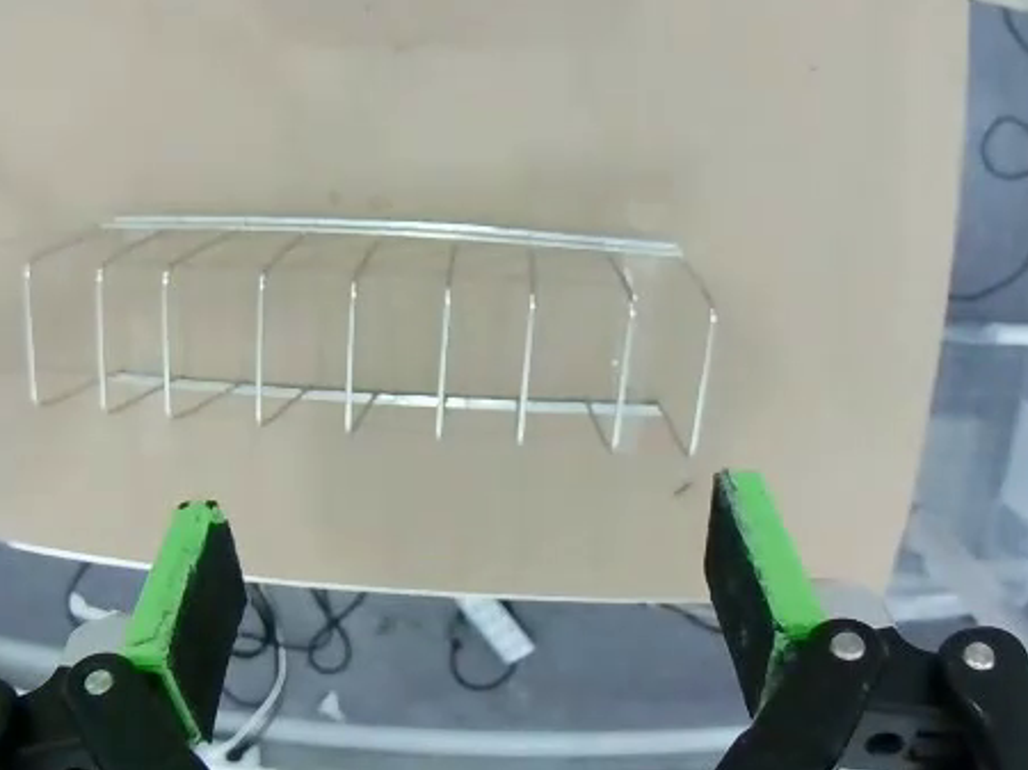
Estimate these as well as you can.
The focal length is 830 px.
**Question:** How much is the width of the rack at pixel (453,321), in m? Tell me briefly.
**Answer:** Roughly 0.109 metres.

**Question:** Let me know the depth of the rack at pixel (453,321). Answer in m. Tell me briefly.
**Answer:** I'd say 0.422 metres.

